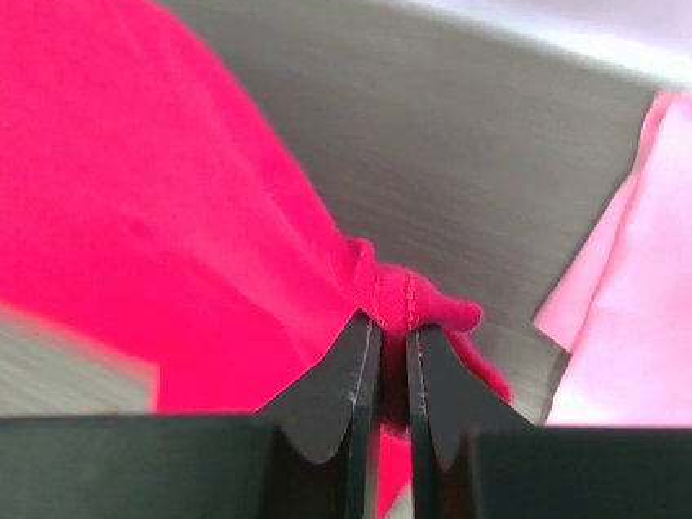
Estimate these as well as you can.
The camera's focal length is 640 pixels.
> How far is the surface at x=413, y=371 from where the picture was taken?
about 11.1 centimeters
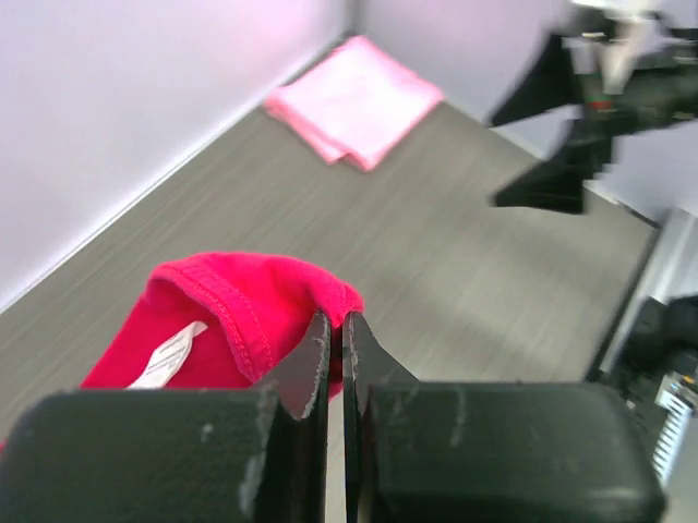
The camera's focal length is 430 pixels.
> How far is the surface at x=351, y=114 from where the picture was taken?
about 74.9 centimeters
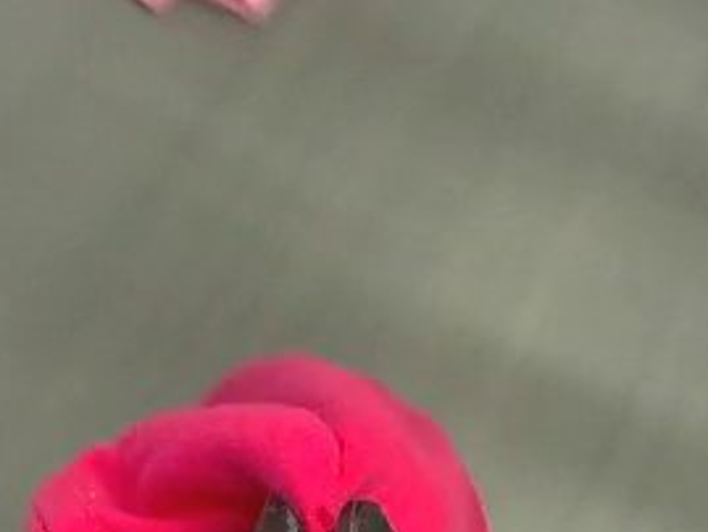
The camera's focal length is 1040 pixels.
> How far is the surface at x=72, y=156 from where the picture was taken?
about 63.9 centimeters
